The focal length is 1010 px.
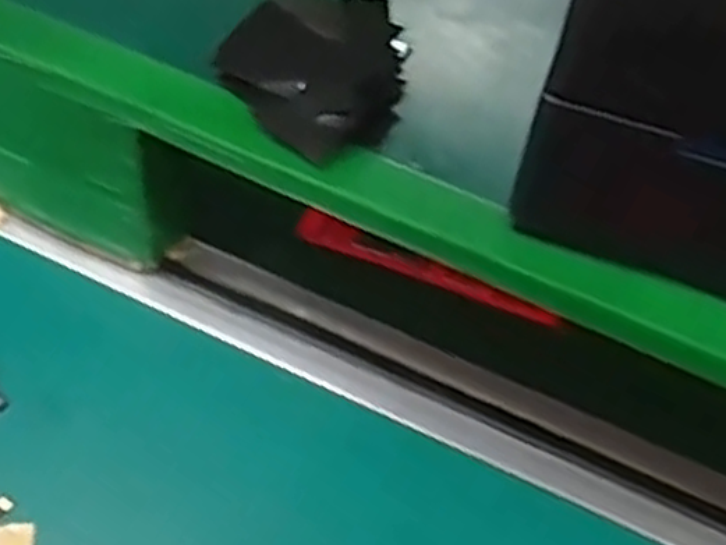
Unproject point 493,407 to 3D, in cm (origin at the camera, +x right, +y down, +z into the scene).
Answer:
(6.0, 6.2, 46.6)

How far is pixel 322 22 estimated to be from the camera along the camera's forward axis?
38.5cm

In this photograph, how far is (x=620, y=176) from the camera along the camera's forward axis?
0.339 metres

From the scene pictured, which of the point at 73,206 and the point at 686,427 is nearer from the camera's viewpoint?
the point at 73,206

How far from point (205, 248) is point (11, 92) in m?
0.107

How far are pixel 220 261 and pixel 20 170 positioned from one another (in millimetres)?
92

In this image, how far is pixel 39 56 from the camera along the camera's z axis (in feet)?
1.170

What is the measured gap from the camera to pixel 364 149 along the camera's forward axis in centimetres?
34.1

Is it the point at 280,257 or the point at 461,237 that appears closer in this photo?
the point at 461,237

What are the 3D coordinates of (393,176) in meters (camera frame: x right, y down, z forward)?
(0.010, -0.032, 0.337)

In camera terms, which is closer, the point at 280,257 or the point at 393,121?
the point at 393,121

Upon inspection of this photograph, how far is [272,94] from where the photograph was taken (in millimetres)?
346

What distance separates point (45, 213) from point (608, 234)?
0.235 metres

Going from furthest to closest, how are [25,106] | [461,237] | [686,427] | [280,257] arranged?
1. [686,427]
2. [280,257]
3. [25,106]
4. [461,237]

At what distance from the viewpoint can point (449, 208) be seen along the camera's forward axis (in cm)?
33.4

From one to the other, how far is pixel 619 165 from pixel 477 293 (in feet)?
0.376

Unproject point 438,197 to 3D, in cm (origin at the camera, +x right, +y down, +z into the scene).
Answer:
(2.5, -2.5, 33.5)

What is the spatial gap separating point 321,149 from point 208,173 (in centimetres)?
15.9

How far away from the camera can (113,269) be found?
0.430 metres

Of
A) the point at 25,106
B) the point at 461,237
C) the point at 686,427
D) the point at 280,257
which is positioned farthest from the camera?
the point at 686,427

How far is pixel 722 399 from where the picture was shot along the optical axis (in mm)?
588

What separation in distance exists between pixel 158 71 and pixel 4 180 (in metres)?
0.125

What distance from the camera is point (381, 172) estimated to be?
0.338m
